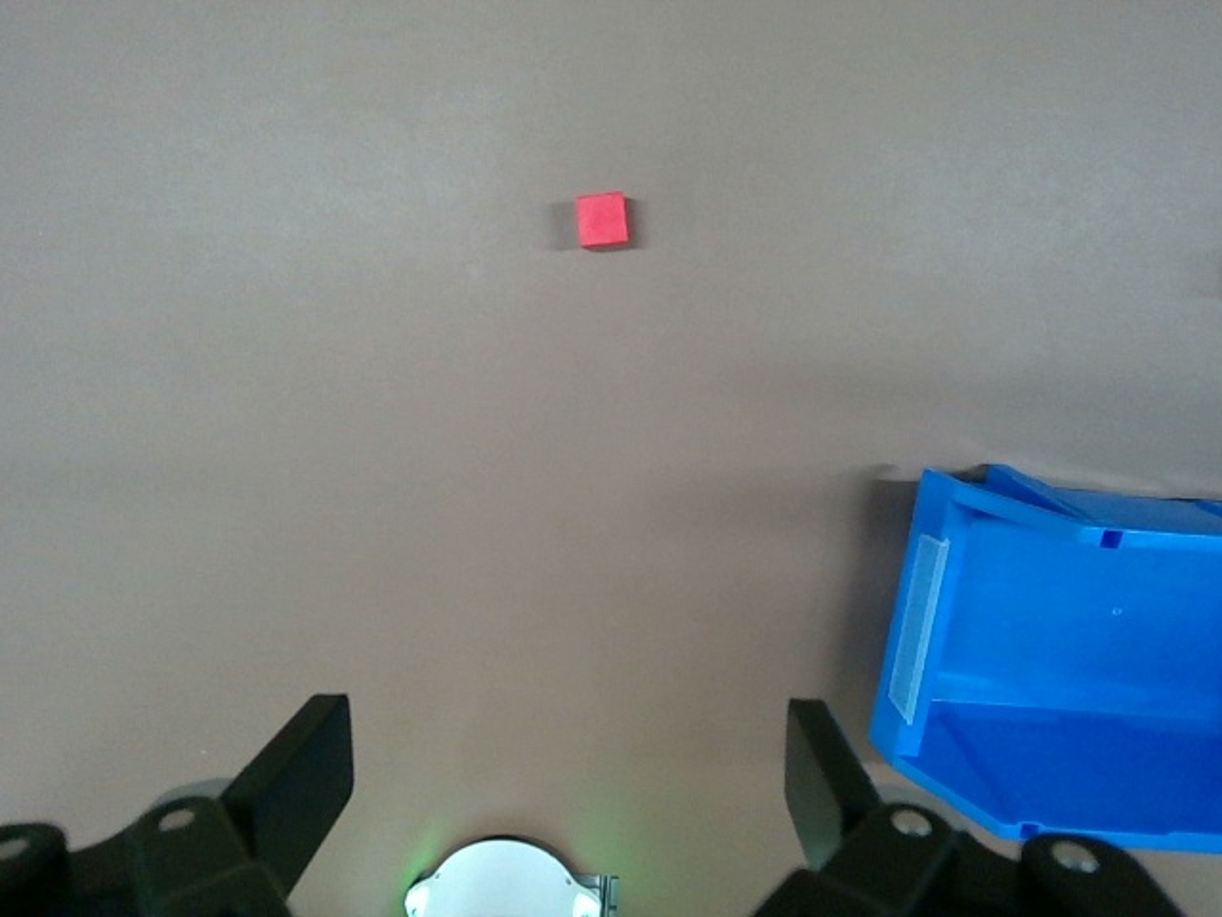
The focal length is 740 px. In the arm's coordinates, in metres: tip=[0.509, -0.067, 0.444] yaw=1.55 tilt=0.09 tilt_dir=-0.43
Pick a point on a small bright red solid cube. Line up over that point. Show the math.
Small bright red solid cube: pixel (600, 211)
Spot straight below the gripper: (623, 452)
Gap right in the image ≈ -0.012 m
Gap up in the image ≈ 0.181 m
Image right, in the arm's axes = (cos(yaw), sin(yaw)) = (cos(1.55), sin(1.55)) = (0.021, 1.000)
Image up, in the arm's axes = (-sin(yaw), cos(yaw)) = (-1.000, 0.021)
Move = gap right × image right + gap up × image up = -0.012 × (0.021, 1.000) + 0.181 × (-1.000, 0.021) = (-0.181, -0.008) m
Target = tip + move = (0.509, -0.067) + (-0.181, -0.008) = (0.328, -0.075) m
Distance to move = √((-0.181)² + (-0.008)²) = 0.181 m
Already lined up (within 0.02 m)? 0.181 ≥ 0.02, so no
